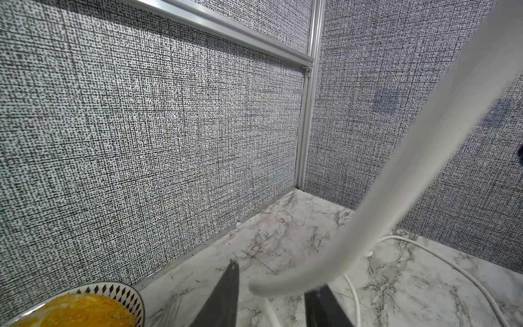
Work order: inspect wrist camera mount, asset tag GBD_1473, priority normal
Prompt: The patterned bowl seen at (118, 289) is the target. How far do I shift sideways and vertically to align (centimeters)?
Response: Adjust 25.1 centimetres left and 22.3 centimetres down.

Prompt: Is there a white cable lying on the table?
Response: Yes, a white cable runs across the tabletop.

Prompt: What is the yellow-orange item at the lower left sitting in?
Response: A patterned bowl

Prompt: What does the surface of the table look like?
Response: Pale marble with grey veins

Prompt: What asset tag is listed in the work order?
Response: GBD_1473

